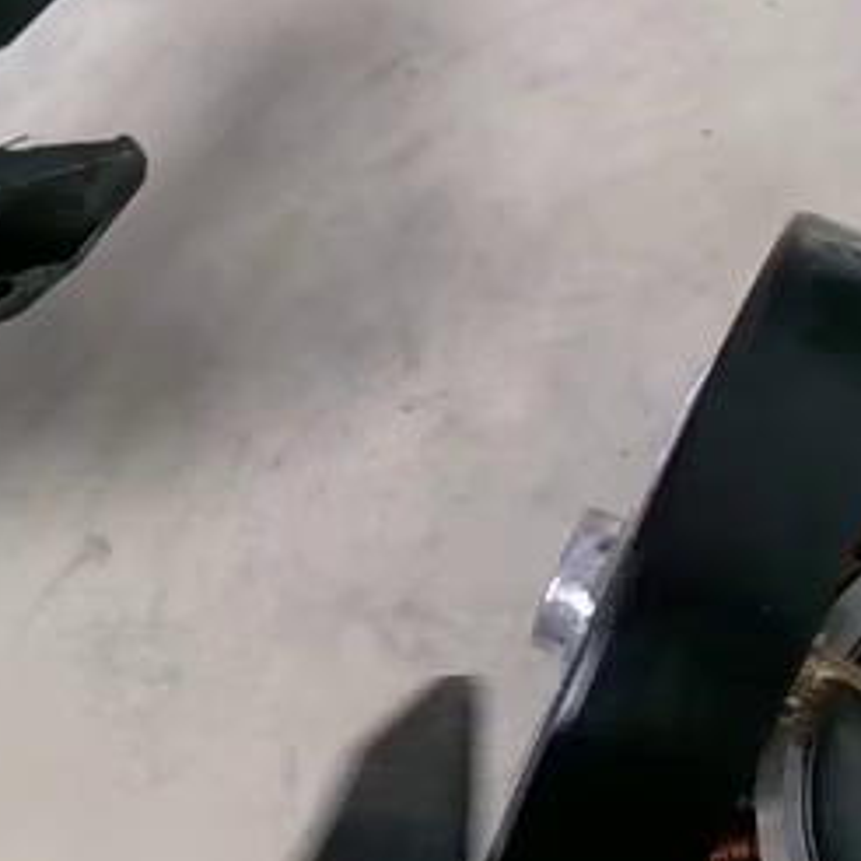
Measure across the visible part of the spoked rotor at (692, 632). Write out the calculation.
True span ≈ 1.3 cm
Opposite edges: (600, 588), (786, 678)
Span in the image = sqrt((786 - 600)^2 + (678 - 588)^2) = 207 px
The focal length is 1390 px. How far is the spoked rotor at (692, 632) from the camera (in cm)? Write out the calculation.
Depth = focal length * true span / span in the image = 1390 * 1.3 / 207 = 8.7 cm
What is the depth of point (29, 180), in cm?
17.0
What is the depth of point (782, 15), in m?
0.192
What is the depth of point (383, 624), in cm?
19.4
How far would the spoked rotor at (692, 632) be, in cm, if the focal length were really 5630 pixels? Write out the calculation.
Depth = focal length * true span / span in the image = 5630 * 1.3 / 207 = 35.4 cm
